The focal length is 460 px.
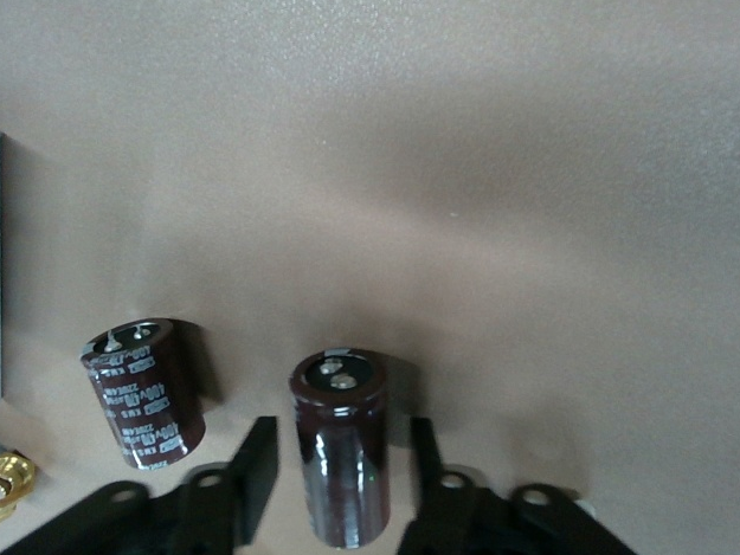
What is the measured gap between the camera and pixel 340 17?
116mm

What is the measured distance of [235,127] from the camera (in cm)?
13.3

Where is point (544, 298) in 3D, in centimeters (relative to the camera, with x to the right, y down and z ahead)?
(5.0, 0.6, 13.2)

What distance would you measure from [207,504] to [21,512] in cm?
22.0

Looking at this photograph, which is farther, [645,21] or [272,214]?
[272,214]

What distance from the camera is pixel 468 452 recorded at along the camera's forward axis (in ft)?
0.522

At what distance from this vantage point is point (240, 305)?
0.516 feet

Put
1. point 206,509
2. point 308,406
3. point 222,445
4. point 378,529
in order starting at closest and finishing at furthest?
point 206,509, point 308,406, point 378,529, point 222,445

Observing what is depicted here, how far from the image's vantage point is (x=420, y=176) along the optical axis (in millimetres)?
127

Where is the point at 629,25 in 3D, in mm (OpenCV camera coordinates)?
(58, -57, 103)

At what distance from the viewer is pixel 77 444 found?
21.0 cm

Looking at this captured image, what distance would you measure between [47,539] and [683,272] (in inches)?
6.33

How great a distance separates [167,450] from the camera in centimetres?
15.8

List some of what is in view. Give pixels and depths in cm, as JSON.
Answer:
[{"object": "dark brown capacitor", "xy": [340, 452], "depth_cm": 13.1}]

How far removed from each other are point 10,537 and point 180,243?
23.7 cm

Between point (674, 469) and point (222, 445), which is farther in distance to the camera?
point (222, 445)

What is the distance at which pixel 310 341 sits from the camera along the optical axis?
15.6 cm

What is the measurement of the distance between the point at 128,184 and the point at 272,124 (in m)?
0.056
